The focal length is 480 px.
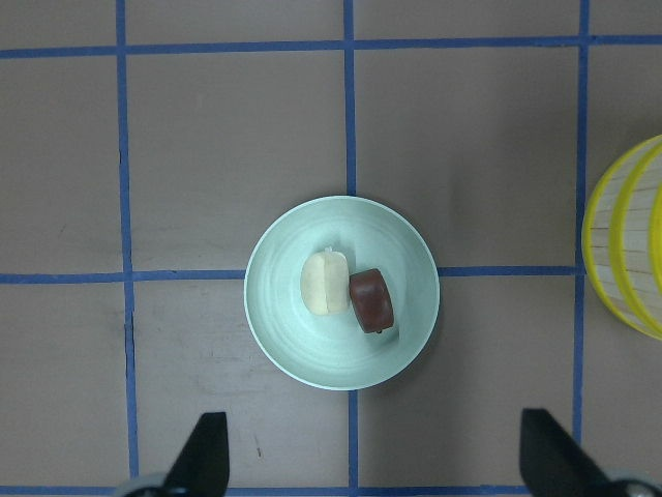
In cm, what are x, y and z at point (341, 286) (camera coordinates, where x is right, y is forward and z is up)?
(0.6, 47.5, -3.8)

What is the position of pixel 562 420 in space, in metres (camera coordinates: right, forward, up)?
(0.245, 0.515, -0.187)

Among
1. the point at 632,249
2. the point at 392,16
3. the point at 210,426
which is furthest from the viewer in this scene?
the point at 392,16

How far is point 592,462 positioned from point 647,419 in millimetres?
501

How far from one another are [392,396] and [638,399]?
0.264 m

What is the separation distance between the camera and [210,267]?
0.517 meters

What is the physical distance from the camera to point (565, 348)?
0.512 m

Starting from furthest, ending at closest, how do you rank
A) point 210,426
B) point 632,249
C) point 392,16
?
point 392,16 > point 632,249 > point 210,426

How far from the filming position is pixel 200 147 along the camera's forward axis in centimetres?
51.1

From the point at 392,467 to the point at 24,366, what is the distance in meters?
0.420

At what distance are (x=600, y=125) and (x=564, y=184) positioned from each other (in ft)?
0.235

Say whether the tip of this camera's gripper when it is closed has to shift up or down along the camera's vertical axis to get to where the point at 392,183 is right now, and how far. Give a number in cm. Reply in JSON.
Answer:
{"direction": "up", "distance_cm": 12.6}

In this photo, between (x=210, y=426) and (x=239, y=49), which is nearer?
(x=210, y=426)

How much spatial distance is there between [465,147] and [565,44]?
14.8cm

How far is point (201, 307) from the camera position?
0.519m

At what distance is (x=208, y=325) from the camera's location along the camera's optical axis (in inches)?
20.45

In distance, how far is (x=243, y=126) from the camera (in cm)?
50.9

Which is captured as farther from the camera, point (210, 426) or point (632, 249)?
point (632, 249)

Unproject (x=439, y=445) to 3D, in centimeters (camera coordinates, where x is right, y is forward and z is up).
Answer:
(11.2, 52.0, -21.5)

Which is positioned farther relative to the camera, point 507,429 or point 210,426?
point 507,429

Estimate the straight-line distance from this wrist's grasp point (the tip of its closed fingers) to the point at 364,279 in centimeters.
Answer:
32.2

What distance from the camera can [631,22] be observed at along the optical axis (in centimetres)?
49.6

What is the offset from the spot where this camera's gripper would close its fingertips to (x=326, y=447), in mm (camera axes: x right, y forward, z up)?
(-22, 362, -160)

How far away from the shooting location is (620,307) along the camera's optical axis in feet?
1.539

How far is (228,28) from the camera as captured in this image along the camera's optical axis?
19.86 inches

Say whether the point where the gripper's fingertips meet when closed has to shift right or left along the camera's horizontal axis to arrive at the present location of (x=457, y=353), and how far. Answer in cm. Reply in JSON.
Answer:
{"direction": "right", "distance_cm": 12.0}

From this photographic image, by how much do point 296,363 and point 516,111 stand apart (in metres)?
0.353
